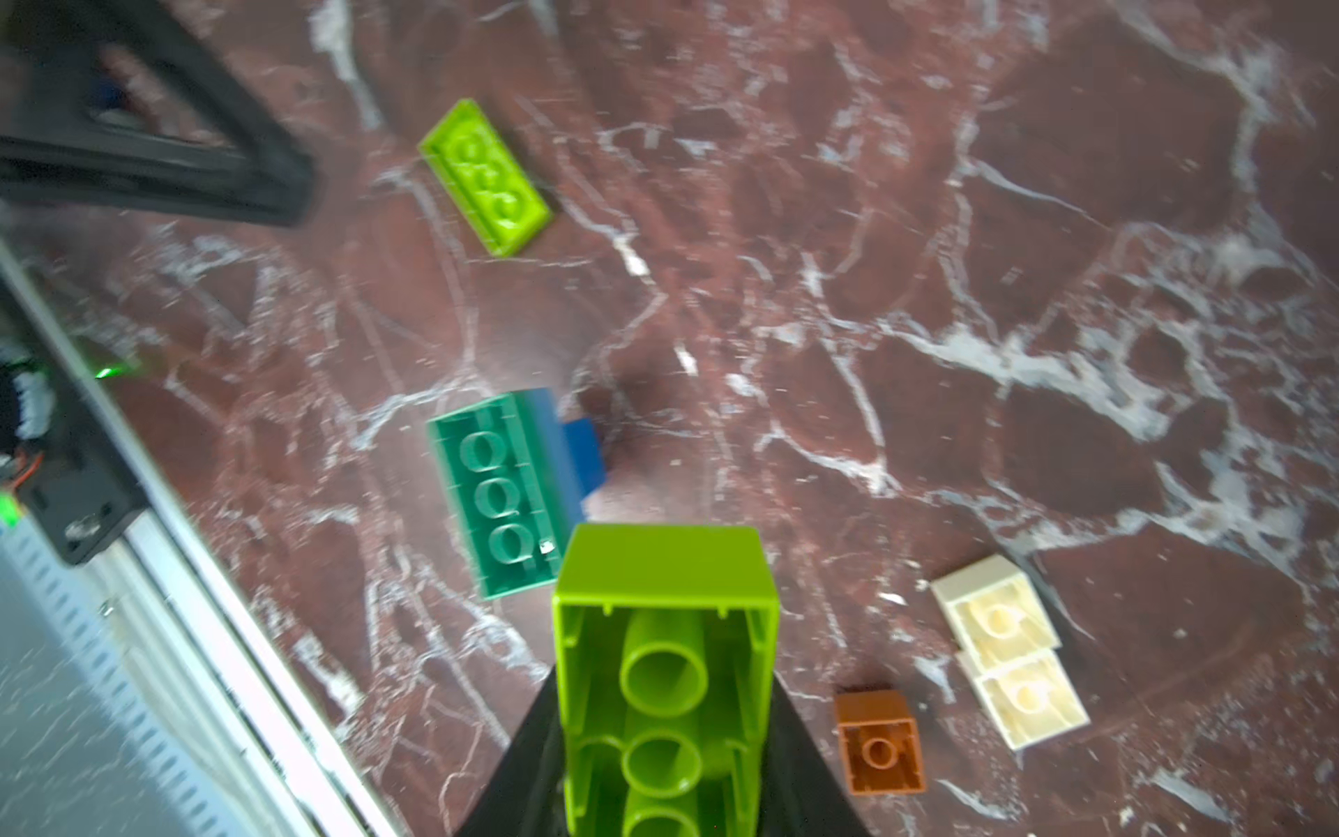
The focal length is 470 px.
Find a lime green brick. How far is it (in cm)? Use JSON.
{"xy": [667, 605], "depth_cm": 6.5}
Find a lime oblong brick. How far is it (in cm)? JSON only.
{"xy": [467, 155], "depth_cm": 23.2}
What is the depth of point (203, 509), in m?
0.287
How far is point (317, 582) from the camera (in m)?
0.277
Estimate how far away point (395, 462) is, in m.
0.262
